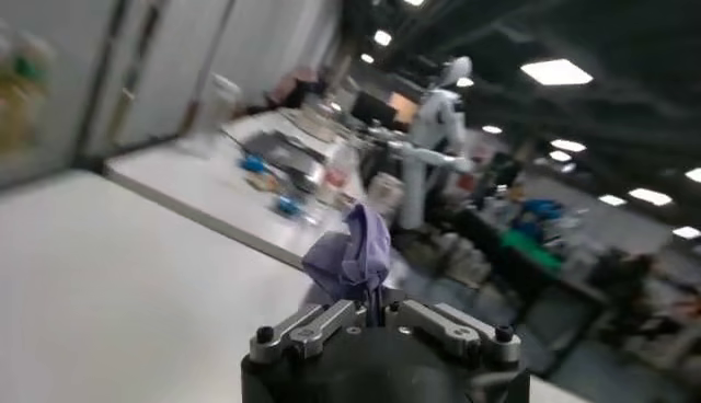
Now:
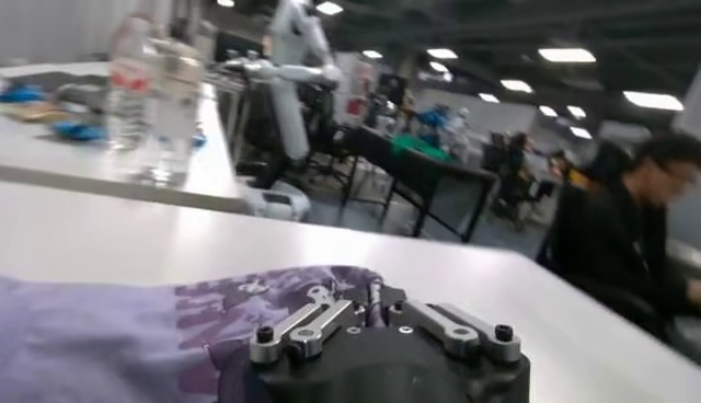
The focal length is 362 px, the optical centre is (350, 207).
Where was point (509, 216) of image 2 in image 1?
[615, 343]
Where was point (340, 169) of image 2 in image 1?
[439, 241]
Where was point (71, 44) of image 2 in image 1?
[247, 85]
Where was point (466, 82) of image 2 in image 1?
[587, 178]
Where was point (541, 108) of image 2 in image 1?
[676, 230]
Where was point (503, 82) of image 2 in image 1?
[632, 189]
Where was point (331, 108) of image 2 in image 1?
[443, 182]
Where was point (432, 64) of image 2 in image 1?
[553, 152]
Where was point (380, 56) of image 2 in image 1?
[499, 131]
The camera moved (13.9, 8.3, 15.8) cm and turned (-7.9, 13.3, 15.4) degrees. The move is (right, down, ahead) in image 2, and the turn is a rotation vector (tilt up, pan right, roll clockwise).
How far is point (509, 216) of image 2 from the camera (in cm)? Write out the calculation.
Same point in image 1: (615, 343)
Lens distortion: small
Corrected for the turn = (615, 343) rotated by (7.9, -13.3, -15.4) degrees = (514, 223)
Disparity in y = 223 - 216 = 7 px, too small to triangulate
Depth ~ 472.0 cm
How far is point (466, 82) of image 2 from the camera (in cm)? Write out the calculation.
Same point in image 1: (587, 178)
Lens distortion: small
Corrected for the turn = (587, 178) rotated by (7.9, -13.3, -15.4) degrees = (466, 86)
Disparity in y = 86 - 82 = 4 px, too small to triangulate
Depth ~ 701.0 cm
